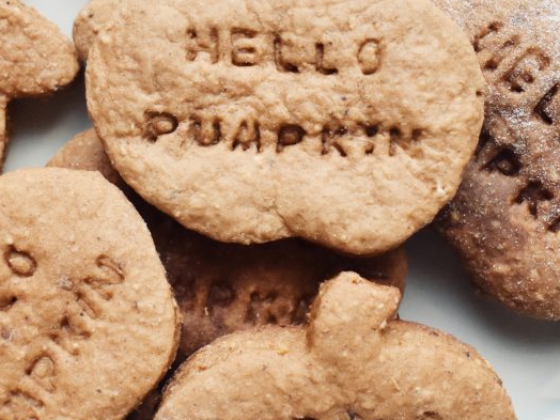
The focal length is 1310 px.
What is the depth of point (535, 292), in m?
0.24
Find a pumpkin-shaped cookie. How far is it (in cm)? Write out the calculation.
Pixel: (286, 95)
Endpoints: (90, 65), (479, 126)
Apparent span = sqrt((479 - 90)**2 + (126 - 65)**2) = 394 px
True span ~ 6.7 cm
Depth = focal length * true span / apparent span = 1310 * 6.7 / 394 = 22.3 cm
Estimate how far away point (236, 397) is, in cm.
22.4
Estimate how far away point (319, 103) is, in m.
0.22
